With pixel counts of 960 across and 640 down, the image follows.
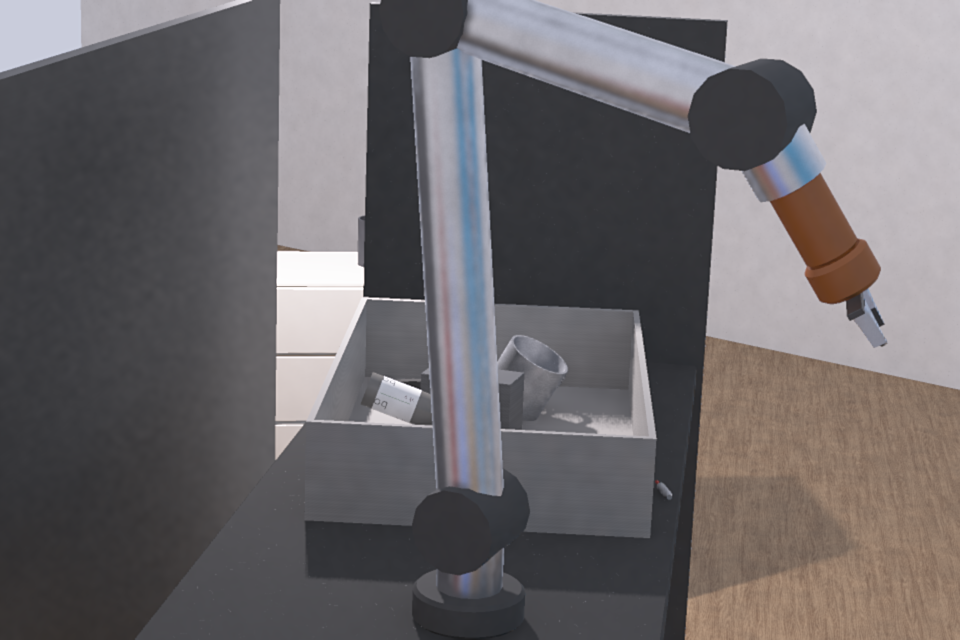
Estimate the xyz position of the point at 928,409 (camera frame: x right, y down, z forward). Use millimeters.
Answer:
(1250, 249, 5314)

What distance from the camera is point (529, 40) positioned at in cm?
173.5

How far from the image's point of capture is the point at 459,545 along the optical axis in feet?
6.187

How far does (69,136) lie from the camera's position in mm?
2031

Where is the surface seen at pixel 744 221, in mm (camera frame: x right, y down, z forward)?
(812, -302, 5851)

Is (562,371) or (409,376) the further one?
(409,376)

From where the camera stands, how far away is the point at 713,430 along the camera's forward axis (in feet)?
16.575

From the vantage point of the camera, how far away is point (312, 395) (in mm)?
3643

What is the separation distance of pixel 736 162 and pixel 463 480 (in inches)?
17.99

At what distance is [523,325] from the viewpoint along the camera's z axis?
2753mm

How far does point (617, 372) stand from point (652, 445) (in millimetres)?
598

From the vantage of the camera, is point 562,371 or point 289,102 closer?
point 562,371

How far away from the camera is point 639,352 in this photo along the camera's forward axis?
99.43 inches

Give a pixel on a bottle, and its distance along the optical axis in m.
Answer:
(398, 400), 2.366 m

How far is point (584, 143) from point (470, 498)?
1.095m

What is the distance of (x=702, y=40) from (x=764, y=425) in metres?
2.455

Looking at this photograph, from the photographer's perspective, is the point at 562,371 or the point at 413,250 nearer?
the point at 562,371

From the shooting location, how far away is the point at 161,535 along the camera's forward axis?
2475 mm
